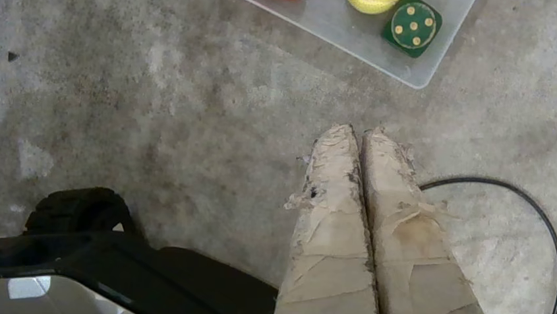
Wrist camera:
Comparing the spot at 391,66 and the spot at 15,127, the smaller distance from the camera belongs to the spot at 391,66.
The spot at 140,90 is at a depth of 54.2 centimetres.
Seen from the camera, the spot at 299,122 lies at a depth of 52.0 centimetres.
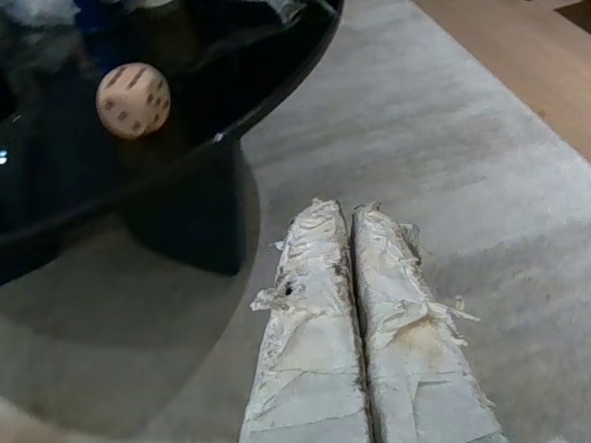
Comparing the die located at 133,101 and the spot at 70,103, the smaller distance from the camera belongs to the die located at 133,101.
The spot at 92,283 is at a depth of 97.4 centimetres.
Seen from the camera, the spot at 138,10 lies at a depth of 71.4 centimetres.
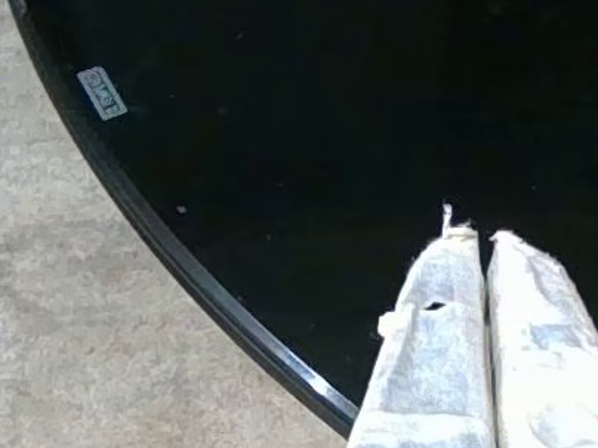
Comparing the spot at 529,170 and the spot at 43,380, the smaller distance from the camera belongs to the spot at 529,170.
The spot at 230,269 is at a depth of 32.6 centimetres.
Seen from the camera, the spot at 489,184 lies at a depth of 35.5 centimetres.
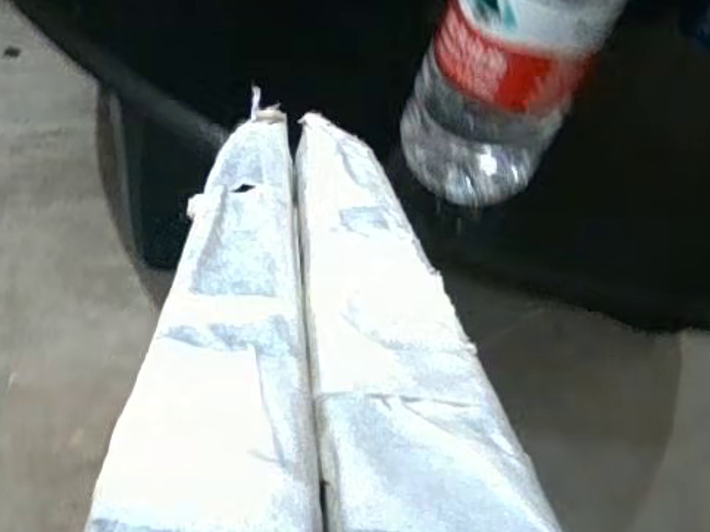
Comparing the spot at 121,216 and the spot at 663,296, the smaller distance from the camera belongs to the spot at 663,296.
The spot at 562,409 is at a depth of 95.1 centimetres.
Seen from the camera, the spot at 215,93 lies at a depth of 46.8 centimetres.
